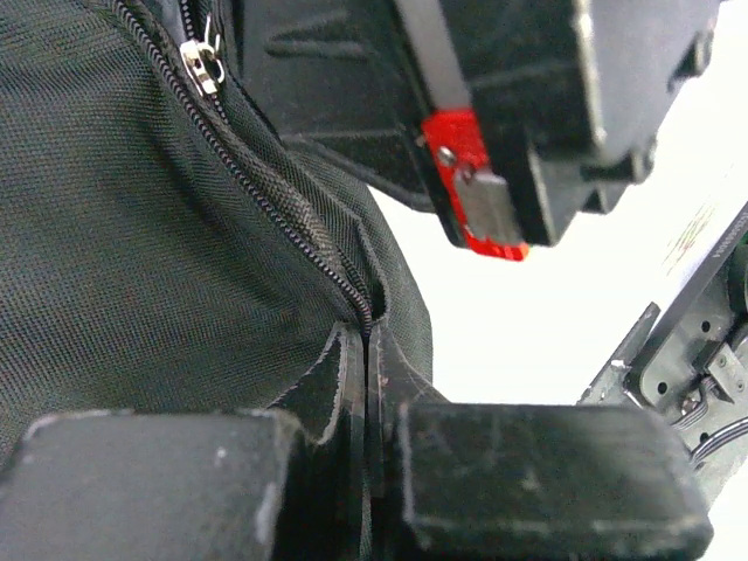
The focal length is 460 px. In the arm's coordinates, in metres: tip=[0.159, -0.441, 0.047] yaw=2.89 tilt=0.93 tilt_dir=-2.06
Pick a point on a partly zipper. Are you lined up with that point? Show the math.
Partly zipper: pixel (201, 52)
Where the gripper would land if it went straight down: (345, 332)
Gap right in the picture ≈ -0.051 m
Gap up in the picture ≈ 0.081 m
Picture right, in the arm's axes = (cos(yaw), sin(yaw)) = (cos(2.89), sin(2.89)) = (-0.969, 0.249)
Picture up, in the arm's axes = (-sin(yaw), cos(yaw)) = (-0.249, -0.969)
Move = gap right · picture right + gap up · picture up = -0.051 · (-0.969, 0.249) + 0.081 · (-0.249, -0.969) = (0.029, -0.091) m
New position = tip + move = (0.159, -0.441) + (0.029, -0.091) = (0.188, -0.532) m
Distance to move = √(0.029² + (-0.091)²) = 0.096 m
Lined up (within 0.02 m)? 0.096 ≥ 0.02, so no
